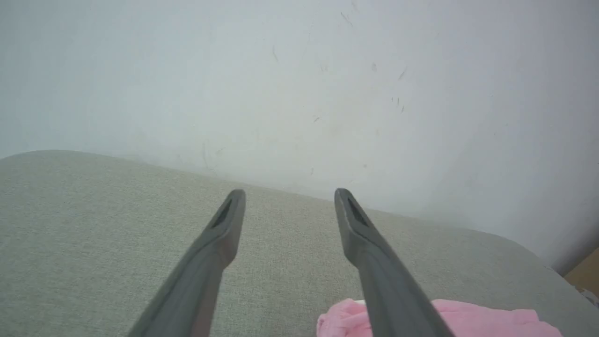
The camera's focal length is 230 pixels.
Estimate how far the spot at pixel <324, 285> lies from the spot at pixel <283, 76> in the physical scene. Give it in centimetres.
Approximately 38.3 cm.
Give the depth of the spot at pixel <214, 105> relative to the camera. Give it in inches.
I'd say 19.5 in.
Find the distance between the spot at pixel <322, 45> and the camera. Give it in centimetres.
Close to 44.6 cm.
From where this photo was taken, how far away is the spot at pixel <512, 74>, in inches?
Around 19.0 in.
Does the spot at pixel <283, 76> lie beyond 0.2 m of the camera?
Yes
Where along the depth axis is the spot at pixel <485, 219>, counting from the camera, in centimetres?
67.5 cm or so.
